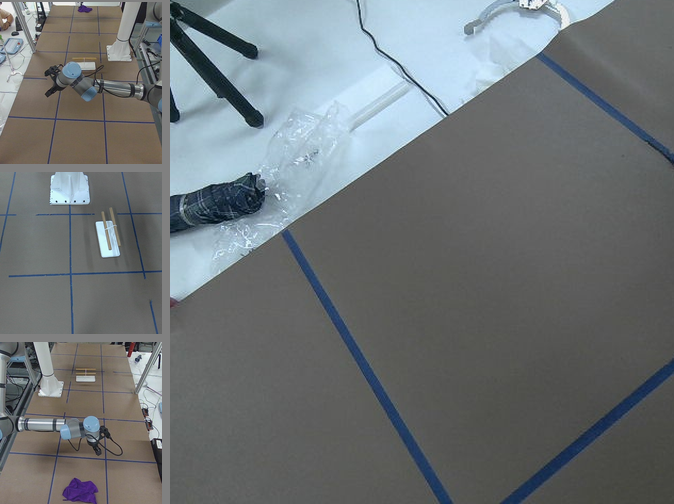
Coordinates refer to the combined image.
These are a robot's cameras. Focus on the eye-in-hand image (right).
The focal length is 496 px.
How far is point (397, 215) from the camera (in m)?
0.589
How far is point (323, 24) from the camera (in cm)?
94.0
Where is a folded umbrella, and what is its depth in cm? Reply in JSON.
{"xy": [199, 206], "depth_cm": 73.0}
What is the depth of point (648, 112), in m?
0.587
